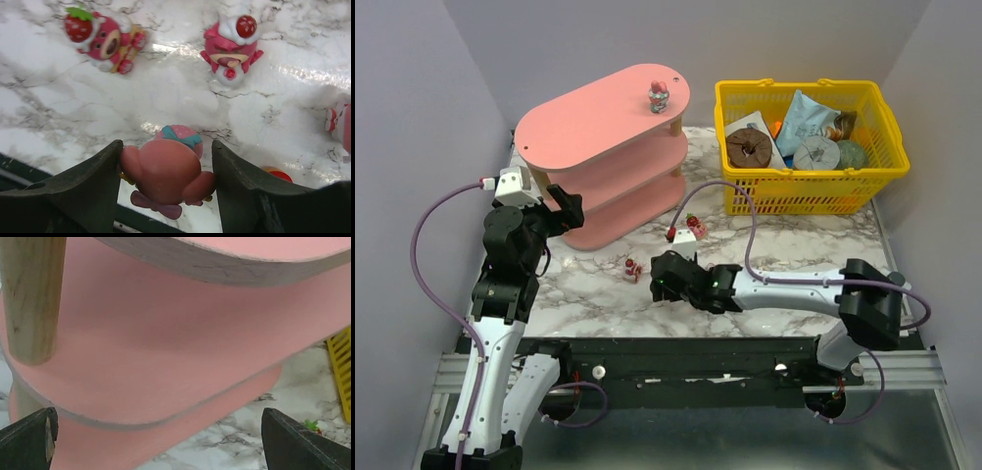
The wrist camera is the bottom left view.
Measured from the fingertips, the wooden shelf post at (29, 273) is 3.7 in away.
